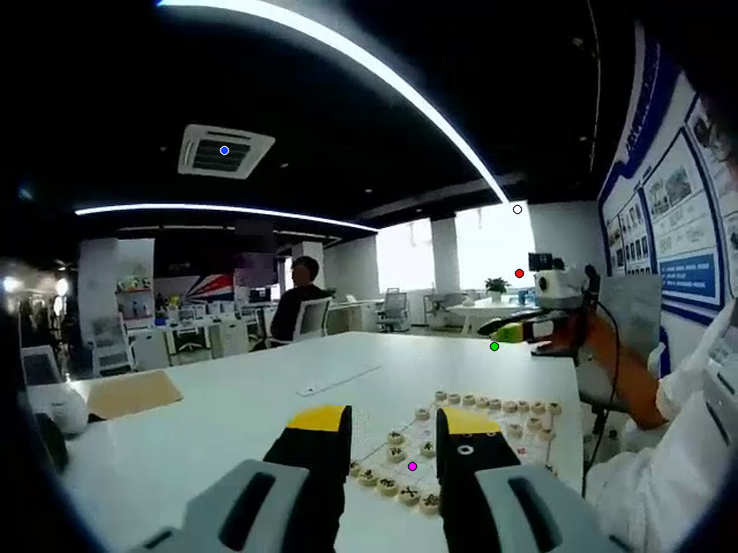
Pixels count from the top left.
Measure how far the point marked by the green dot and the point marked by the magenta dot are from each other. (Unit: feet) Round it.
2 feet
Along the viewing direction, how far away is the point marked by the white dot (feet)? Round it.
14 feet
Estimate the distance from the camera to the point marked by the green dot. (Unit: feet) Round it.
3 feet
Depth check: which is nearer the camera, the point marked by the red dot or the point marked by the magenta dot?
the point marked by the magenta dot
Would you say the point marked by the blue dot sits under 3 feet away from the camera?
no
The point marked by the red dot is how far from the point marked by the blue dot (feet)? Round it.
16 feet
